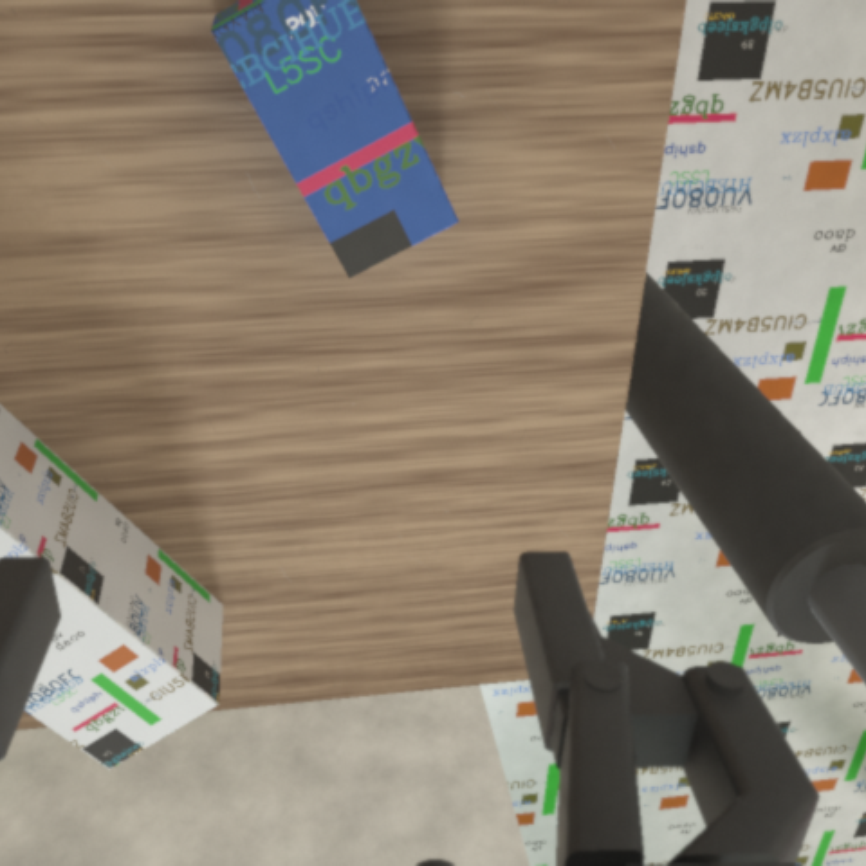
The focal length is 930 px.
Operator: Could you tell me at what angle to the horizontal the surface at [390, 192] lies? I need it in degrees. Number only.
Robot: 0
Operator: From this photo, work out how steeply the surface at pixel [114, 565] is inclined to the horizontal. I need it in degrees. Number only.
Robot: 90
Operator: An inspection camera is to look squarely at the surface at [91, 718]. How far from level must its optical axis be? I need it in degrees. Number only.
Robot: 90
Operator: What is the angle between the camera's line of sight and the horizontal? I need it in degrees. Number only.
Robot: 57
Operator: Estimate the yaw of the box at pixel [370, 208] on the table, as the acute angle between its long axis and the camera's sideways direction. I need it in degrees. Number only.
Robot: 65
